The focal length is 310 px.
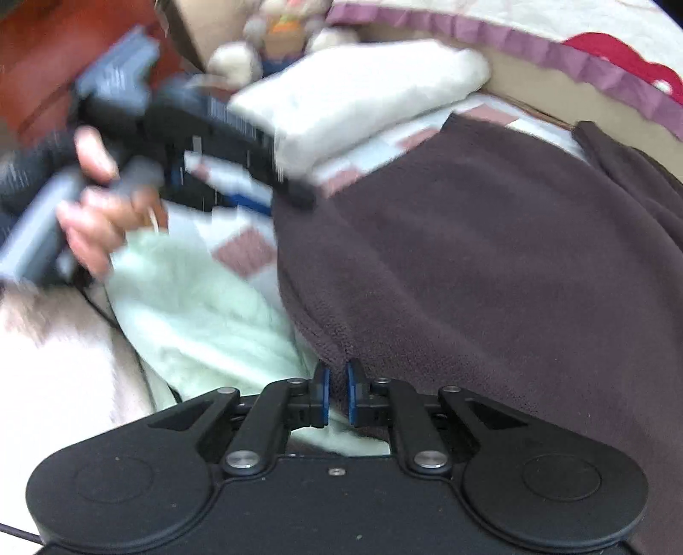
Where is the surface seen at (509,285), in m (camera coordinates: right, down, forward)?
(0.112, -0.003, 0.186)

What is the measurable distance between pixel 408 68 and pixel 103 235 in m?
0.409

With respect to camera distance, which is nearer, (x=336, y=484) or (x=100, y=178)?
(x=336, y=484)

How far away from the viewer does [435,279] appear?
19.5 cm

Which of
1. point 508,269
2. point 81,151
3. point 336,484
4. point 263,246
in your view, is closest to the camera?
point 336,484

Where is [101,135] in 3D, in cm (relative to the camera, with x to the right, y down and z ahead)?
(-13.7, -9.2, 13.8)

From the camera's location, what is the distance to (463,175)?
0.271 meters

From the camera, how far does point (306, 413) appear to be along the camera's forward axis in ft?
0.304

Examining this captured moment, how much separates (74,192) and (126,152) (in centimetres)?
3.9

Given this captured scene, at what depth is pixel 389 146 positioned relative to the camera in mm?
366

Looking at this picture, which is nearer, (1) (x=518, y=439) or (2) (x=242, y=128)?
(1) (x=518, y=439)

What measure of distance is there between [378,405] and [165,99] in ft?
0.535

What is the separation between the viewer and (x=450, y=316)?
0.180 meters

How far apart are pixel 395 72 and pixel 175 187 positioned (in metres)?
0.335

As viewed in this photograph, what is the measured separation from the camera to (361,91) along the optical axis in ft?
1.120

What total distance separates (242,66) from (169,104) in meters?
0.584

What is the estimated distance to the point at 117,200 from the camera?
14.9 centimetres

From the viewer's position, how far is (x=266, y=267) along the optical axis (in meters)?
0.294

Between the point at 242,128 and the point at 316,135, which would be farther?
the point at 316,135

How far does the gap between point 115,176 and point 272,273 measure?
16.6 cm

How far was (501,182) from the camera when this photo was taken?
0.259m

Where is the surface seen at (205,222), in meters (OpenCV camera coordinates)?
(-0.153, -0.083, 0.362)

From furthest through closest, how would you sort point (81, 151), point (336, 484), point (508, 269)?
1. point (508, 269)
2. point (81, 151)
3. point (336, 484)
